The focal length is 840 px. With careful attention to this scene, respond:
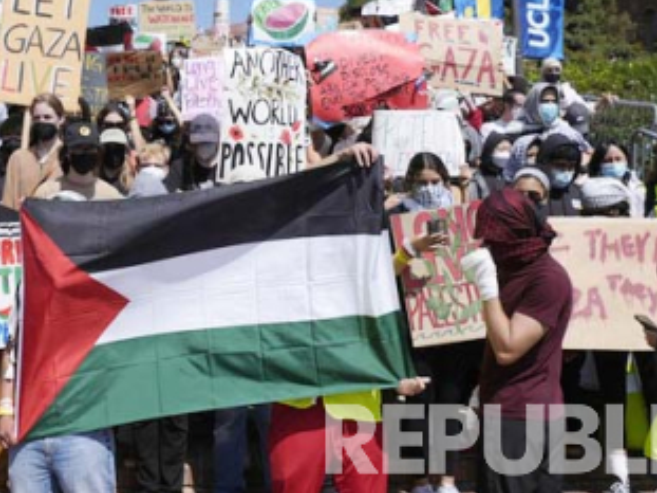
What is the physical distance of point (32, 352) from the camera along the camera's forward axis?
156 inches

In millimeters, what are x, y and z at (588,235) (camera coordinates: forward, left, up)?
(5301, -1501, 90)

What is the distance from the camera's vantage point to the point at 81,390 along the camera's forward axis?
393 cm

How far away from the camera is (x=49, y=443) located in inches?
152

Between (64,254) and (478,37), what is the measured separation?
18.0 ft

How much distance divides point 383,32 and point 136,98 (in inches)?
137

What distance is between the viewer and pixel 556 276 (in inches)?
159

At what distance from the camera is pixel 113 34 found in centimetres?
907

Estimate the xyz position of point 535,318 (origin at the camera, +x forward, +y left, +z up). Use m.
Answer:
(4.00, -0.90, -0.30)

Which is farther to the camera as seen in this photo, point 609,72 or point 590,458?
point 609,72

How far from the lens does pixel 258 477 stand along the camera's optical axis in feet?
17.7

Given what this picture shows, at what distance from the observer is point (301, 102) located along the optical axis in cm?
655

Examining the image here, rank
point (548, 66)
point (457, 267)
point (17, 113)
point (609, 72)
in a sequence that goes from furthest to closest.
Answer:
1. point (609, 72)
2. point (548, 66)
3. point (17, 113)
4. point (457, 267)

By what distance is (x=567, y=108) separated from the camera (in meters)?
9.24

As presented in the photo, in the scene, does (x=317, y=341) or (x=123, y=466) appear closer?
(x=317, y=341)

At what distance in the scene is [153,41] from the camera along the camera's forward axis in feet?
29.5

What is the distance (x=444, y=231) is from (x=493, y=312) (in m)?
0.73

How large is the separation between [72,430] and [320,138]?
12.0 ft

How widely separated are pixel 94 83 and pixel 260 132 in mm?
3573

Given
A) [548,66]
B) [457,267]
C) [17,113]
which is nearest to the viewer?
[457,267]

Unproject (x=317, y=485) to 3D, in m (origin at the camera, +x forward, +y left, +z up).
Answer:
(4.08, 0.08, -1.09)

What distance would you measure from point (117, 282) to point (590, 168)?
4429 mm

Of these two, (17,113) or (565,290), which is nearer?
(565,290)
